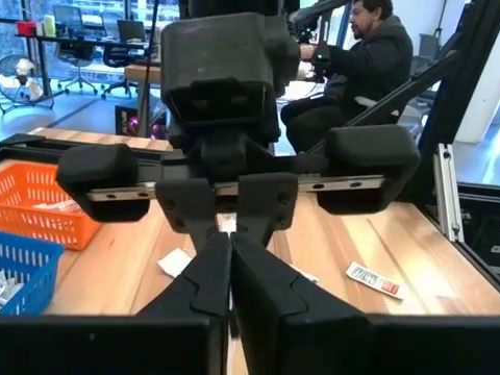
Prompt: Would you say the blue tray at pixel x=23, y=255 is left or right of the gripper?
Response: To reach the blue tray, the hand has to go left.

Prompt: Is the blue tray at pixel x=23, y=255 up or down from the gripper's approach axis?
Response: For pointing at the blue tray at pixel x=23, y=255, the required vertical shift in the gripper's frame is down.

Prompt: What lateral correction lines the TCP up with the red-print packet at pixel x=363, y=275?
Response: The lateral move that lines the hand up with the red-print packet at pixel x=363, y=275 is 0.174 m to the right.

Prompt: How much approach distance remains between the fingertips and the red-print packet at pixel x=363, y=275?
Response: To be level with the red-print packet at pixel x=363, y=275, the gripper must still advance 0.230 m.

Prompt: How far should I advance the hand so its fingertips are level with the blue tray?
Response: For the fingertips to be even with the blue tray, the arm must advance 0.178 m.

